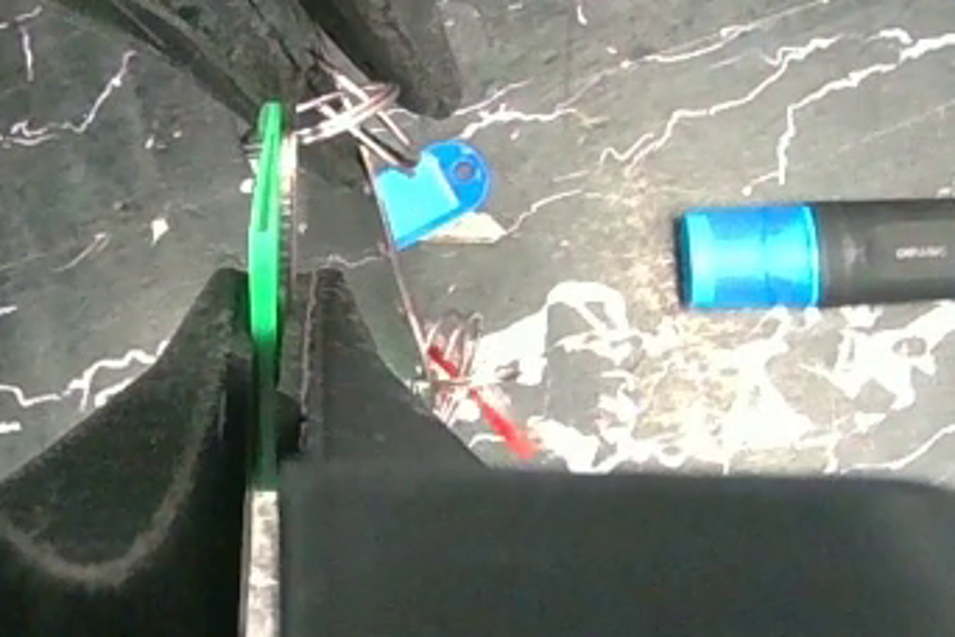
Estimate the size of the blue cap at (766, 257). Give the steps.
Actual size ≈ 3.5 cm
Edge pixels: (681, 262), (820, 254)
Size in the image = √((820 − 681)² + (262 − 254)²) = 139 px
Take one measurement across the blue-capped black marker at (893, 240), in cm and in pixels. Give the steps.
Actual size ≈ 2.5 cm
Edge pixels: (892, 202), (896, 300)
Size in the image = √((896 − 892)² + (300 − 202)²) = 98 px
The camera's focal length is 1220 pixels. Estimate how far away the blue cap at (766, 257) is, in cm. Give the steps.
Depth = focal length × actual size ÷ size in the image = 1220 × 3.5 ÷ 139 = 30.7 cm
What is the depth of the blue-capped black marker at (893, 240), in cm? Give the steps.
Depth = focal length × actual size ÷ size in the image = 1220 × 2.5 ÷ 98 = 31.1 cm
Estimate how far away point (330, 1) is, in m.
0.14
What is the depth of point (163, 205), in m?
0.35
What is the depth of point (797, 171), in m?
0.33
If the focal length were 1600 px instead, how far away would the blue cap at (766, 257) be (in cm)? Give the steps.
Depth = focal length × actual size ÷ size in the image = 1600 × 3.5 ÷ 139 = 40.3 cm
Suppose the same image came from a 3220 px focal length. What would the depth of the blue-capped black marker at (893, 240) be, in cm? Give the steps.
Depth = focal length × actual size ÷ size in the image = 3220 × 2.5 ÷ 98 = 82.1 cm
